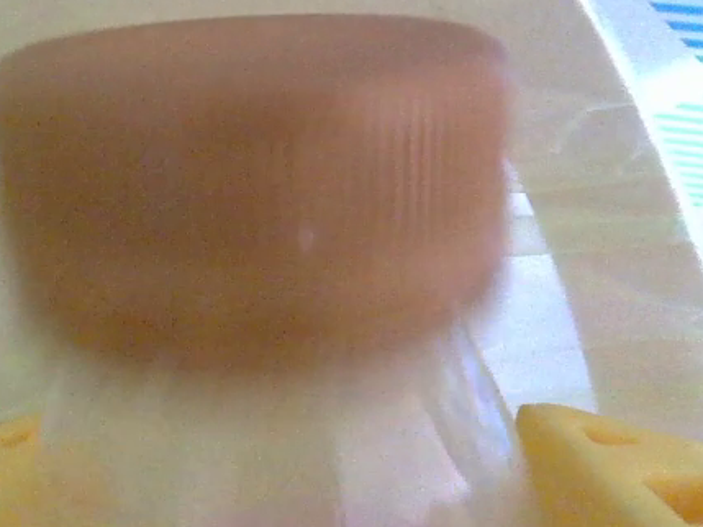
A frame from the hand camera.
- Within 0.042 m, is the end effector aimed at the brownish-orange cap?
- yes
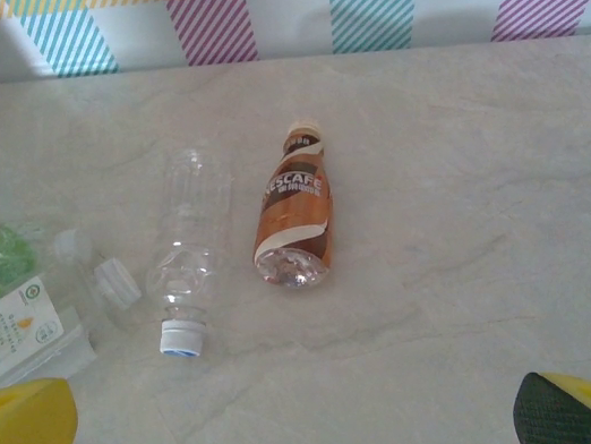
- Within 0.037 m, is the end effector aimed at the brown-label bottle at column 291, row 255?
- no
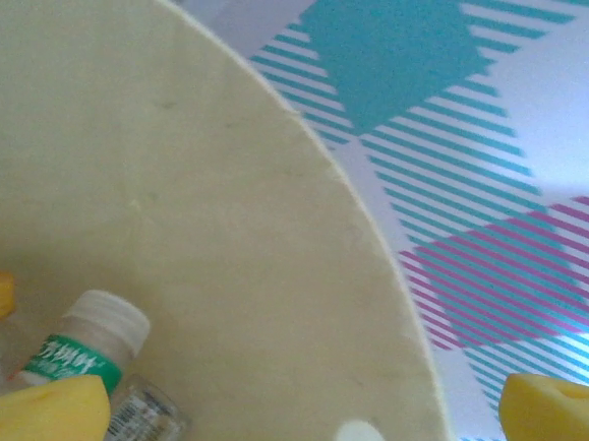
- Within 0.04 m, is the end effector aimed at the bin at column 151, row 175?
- no
